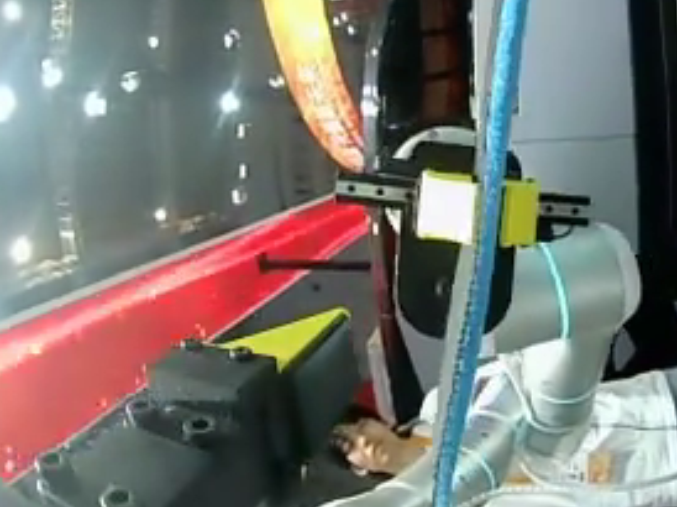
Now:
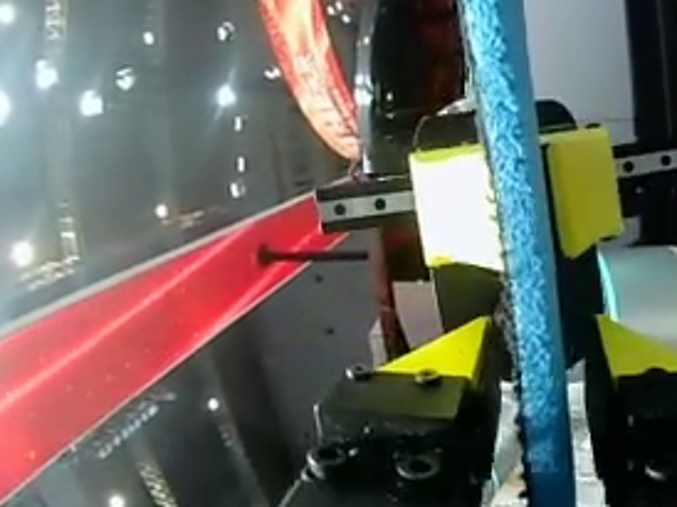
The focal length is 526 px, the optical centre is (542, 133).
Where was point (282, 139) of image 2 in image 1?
[285, 148]
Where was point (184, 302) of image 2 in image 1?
[181, 306]
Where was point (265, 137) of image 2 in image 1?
[268, 145]
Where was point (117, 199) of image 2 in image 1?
[117, 200]
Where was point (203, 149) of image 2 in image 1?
[206, 155]
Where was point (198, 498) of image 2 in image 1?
hidden
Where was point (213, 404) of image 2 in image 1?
hidden
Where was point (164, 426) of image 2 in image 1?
hidden
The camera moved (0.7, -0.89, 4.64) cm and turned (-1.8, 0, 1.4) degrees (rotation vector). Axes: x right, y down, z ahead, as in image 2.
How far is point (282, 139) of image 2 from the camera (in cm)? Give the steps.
Match in image 1: (285, 148)
Lens distortion: too large to triangulate
Estimated depth ≈ 642.2 cm
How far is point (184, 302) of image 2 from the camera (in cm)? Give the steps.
Match in image 1: (181, 306)
Lens distortion: too large to triangulate
Estimated depth ≈ 459.6 cm
